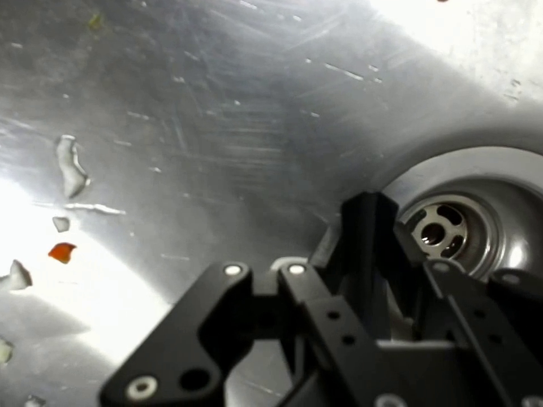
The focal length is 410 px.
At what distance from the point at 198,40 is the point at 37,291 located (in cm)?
12.0

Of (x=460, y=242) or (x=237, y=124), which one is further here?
(x=460, y=242)

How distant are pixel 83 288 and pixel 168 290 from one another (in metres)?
0.035

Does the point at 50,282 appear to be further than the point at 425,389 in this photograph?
Yes

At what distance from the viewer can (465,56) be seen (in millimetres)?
146

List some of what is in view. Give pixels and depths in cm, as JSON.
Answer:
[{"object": "drain", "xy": [530, 226], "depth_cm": 17.8}]

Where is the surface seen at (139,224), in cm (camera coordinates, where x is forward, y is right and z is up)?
(16.7, -5.2, -0.8)

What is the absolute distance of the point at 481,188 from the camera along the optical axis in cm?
17.0

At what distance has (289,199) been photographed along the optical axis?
6.44 inches

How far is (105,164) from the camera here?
6.27 inches

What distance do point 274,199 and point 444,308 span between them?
8.0 centimetres

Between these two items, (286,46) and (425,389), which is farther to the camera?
(286,46)

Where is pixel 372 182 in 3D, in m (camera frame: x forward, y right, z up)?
(0.162, 0.040, 0.008)

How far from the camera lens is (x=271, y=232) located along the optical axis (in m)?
0.168

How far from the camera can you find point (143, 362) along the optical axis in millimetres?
87

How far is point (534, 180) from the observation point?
6.44 inches

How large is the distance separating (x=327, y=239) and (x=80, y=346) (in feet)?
0.386

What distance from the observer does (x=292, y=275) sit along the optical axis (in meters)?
0.120
